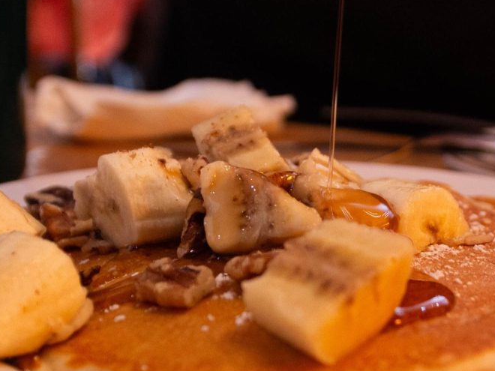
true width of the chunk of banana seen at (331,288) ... 1.0 inches
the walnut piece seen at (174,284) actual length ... 0.8 inches
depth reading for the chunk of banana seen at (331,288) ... 9.5 inches
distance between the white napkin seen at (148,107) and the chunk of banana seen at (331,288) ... 12.1 inches
